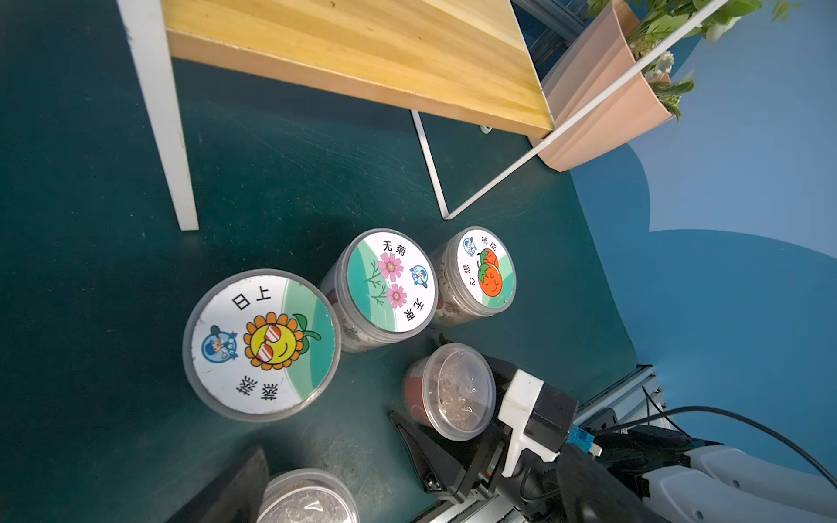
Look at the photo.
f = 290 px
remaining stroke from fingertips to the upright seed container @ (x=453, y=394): 5.0 inches
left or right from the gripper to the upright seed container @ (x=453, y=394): right
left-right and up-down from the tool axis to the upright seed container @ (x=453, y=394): 1.4 inches right, then 4.5 inches down
